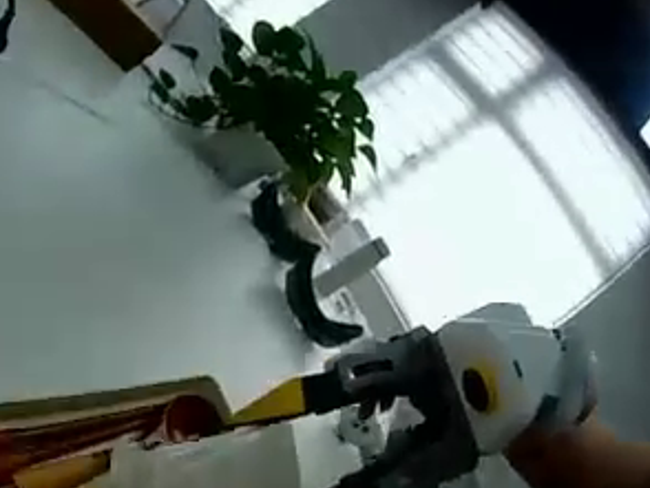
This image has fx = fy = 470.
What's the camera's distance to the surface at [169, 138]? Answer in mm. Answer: Approximately 741 mm
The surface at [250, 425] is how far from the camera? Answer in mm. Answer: Approximately 249 mm
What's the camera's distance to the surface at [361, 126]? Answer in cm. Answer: Approximately 100.3 cm
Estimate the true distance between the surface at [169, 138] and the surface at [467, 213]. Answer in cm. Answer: Approximately 220.1 cm
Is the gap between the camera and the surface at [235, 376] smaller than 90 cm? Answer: Yes
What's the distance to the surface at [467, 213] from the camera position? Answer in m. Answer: Approximately 2.648 m
